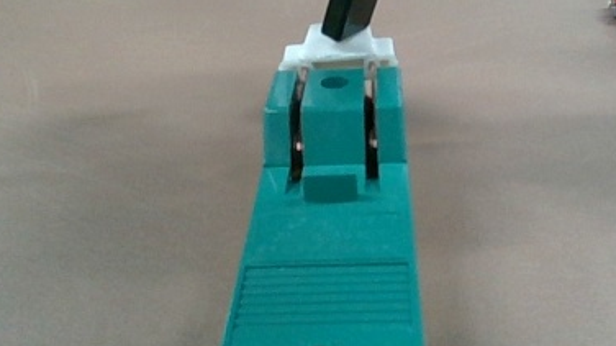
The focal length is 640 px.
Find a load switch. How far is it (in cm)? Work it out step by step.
Pixel: (328, 240)
Opposite edges: (246, 236), (413, 230)
Apparent span = sqrt((413 - 246)^2 + (236 - 230)^2) = 167 px
Actual span ≈ 4.2 cm
Distance from the camera = focal length * actual span / apparent span = 640 * 4.2 / 167 = 16.1 cm
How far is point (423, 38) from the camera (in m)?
0.34
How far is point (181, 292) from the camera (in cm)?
18.7
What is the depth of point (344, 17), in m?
0.22
